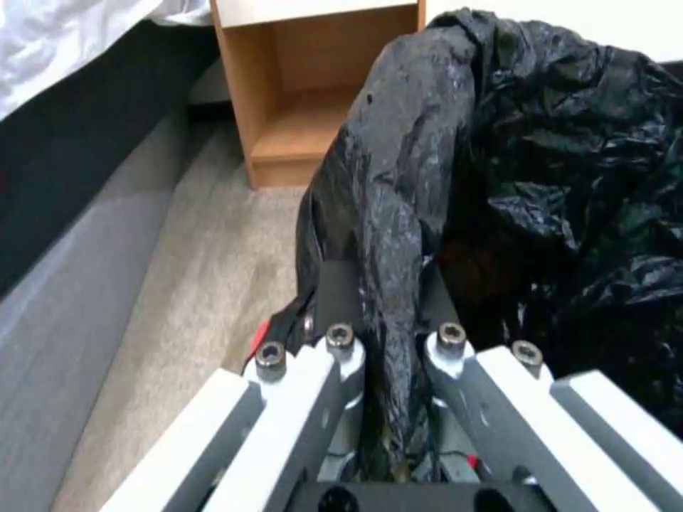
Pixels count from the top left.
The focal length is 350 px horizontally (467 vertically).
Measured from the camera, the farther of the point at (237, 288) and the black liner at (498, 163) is the point at (237, 288).
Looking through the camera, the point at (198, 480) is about 2.6in away.
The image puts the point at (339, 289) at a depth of 4.5in.
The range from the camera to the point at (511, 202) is 7.4in.
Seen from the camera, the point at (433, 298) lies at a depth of 4.2in.
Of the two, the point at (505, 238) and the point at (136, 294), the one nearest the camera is the point at (505, 238).
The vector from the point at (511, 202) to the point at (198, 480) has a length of 7.0in.
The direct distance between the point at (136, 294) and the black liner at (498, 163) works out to 25.5in.
